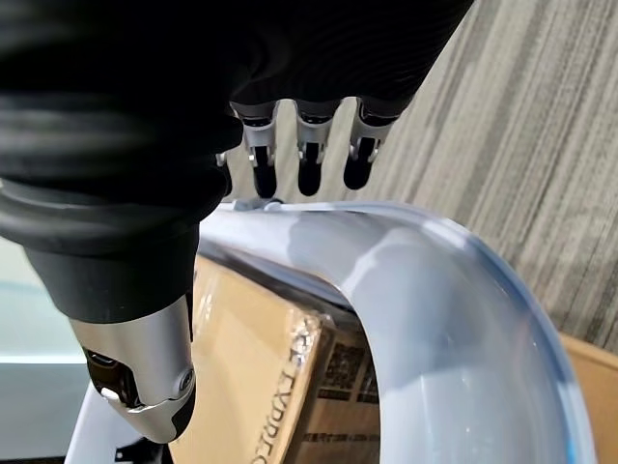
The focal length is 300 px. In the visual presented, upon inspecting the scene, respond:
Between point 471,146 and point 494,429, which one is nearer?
point 494,429

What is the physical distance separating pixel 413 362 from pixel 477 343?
0.061ft

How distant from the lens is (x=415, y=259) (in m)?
0.101

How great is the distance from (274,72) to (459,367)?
0.091 metres

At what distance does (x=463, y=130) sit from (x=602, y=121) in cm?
18.2

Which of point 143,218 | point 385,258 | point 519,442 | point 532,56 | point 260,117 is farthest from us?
point 532,56

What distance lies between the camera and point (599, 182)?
0.373 meters

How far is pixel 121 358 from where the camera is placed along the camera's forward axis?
7.2 cm

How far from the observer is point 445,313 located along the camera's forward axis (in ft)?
0.303

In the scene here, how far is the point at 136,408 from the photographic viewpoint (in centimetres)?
8.2

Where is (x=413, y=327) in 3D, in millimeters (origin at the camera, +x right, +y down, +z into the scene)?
(36, 24, 93)

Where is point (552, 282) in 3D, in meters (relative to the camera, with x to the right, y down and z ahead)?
(0.329, 0.044, 0.388)

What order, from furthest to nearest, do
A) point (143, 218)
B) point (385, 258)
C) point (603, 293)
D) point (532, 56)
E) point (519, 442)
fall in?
point (532, 56), point (603, 293), point (385, 258), point (519, 442), point (143, 218)

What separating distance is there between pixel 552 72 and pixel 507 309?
21.25 inches

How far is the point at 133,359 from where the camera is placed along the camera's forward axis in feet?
0.237

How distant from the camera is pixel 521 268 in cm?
41.7

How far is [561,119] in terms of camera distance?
1.370ft

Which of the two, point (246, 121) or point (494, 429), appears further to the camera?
point (246, 121)

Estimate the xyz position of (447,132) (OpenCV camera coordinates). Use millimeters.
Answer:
(276, -209, 550)

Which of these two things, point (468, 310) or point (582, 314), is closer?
point (468, 310)

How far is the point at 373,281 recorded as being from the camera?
0.105 m

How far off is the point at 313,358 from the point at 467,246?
2.68 inches

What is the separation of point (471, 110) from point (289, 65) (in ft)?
1.900
